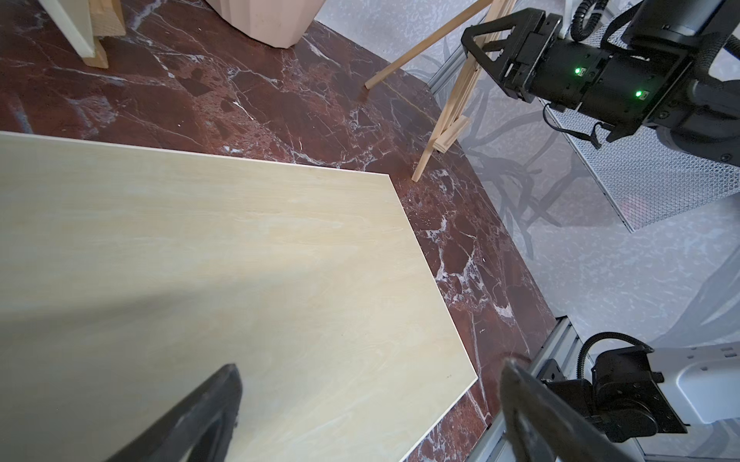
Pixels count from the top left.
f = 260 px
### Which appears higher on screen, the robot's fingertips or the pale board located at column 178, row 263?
The pale board located at column 178, row 263

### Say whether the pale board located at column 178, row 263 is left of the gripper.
Yep

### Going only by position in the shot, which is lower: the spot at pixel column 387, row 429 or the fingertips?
The spot at pixel column 387, row 429

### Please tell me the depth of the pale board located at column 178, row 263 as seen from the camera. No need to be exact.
8 inches

